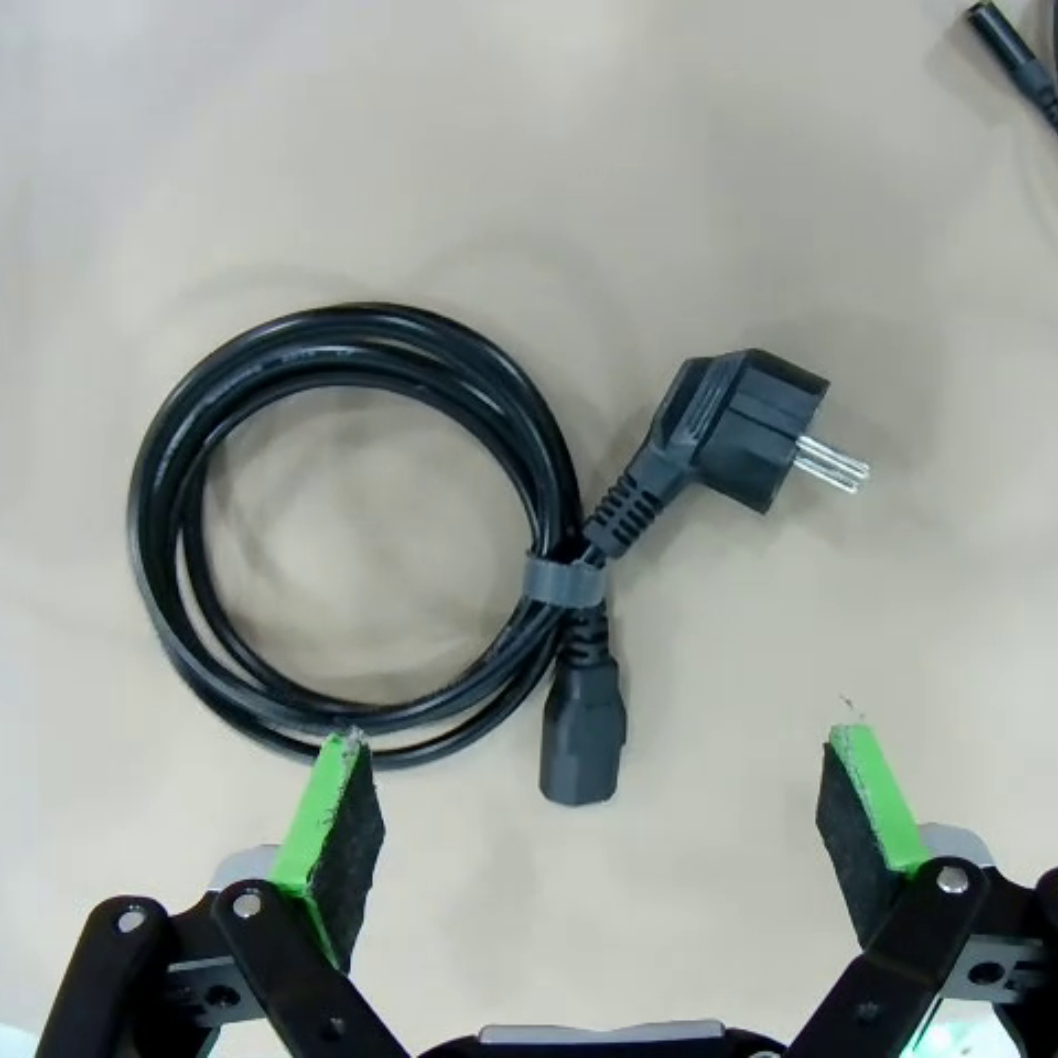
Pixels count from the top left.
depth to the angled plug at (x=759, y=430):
18.2 centimeters
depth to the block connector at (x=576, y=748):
21.3 centimeters
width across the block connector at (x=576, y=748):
2.1 centimeters
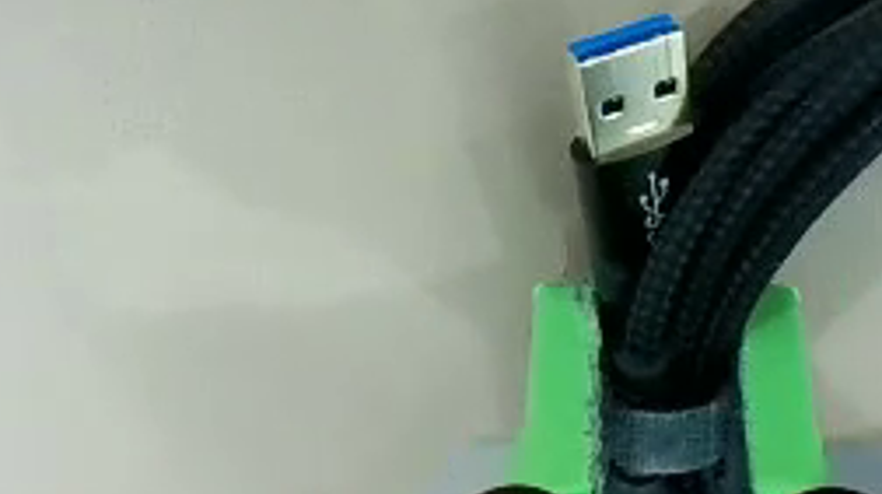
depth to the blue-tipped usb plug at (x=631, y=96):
12.8 centimeters
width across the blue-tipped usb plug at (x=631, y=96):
1.1 centimeters
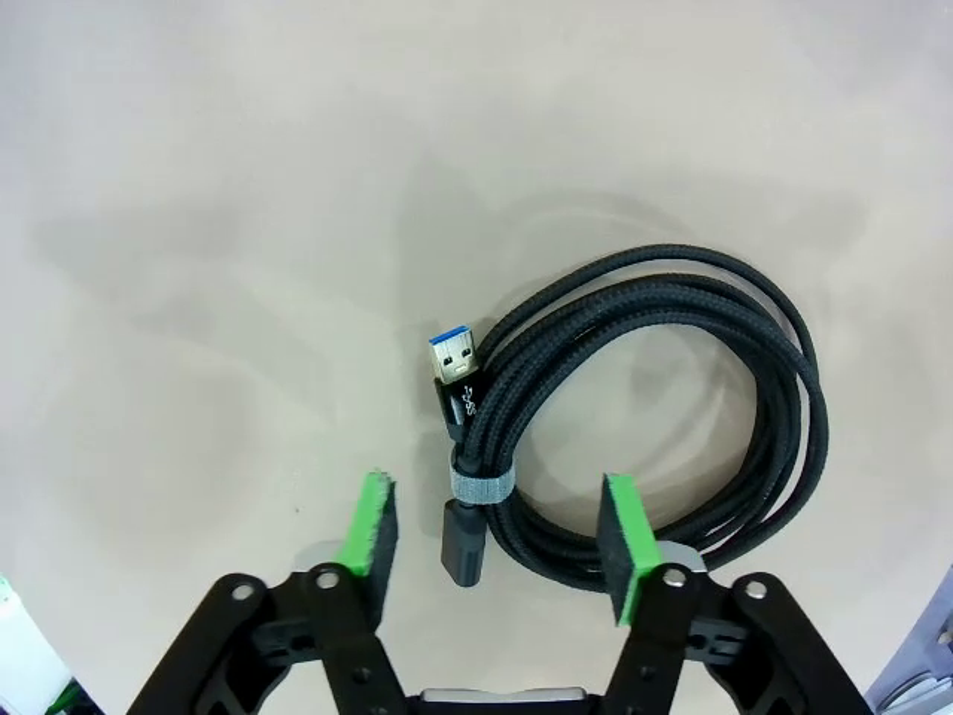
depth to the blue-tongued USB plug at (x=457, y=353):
14.7 centimeters
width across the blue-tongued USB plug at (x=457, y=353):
1.3 centimeters
